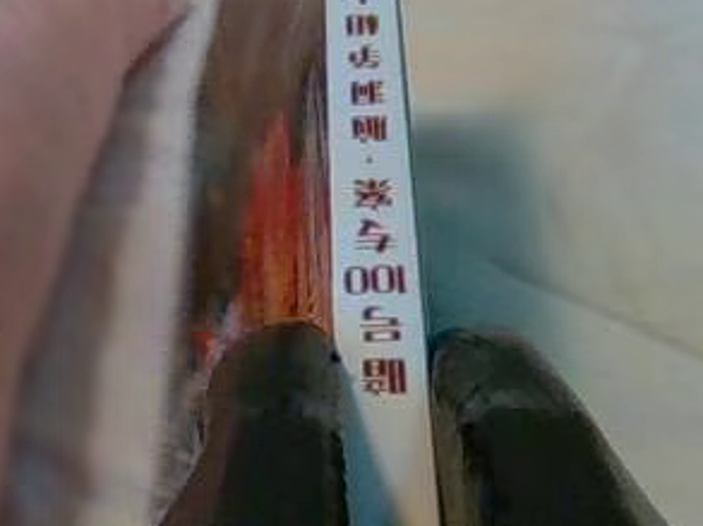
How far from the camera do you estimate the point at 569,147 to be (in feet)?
0.924

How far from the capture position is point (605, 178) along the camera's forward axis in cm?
26.9

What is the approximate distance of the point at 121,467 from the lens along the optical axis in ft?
0.891

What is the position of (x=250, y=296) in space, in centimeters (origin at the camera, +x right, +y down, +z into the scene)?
(-1.6, 0.5, 15.1)

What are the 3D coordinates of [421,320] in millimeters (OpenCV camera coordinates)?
(7, 6, 104)

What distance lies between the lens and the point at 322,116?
12.7 cm

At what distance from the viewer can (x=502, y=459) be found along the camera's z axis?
73mm

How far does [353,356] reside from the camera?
0.328 ft

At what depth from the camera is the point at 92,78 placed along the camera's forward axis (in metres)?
0.324

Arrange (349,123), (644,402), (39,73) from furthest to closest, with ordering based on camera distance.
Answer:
(39,73) > (644,402) > (349,123)

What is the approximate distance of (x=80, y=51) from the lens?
32.3cm

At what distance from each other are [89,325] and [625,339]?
0.545 ft

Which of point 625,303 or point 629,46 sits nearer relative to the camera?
point 625,303

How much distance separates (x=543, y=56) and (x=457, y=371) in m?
0.240

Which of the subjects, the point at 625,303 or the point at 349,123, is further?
the point at 625,303

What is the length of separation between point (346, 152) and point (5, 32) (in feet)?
0.691

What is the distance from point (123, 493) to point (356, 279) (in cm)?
18.0

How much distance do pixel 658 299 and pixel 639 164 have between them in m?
0.045

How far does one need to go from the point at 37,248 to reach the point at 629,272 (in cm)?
15.6

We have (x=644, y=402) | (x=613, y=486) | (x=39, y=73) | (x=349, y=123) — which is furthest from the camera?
(x=39, y=73)

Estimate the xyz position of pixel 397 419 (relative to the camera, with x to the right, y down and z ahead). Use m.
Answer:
(0.004, 0.015, 0.095)

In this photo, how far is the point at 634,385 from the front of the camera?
0.227 metres

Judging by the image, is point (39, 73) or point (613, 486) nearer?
point (613, 486)
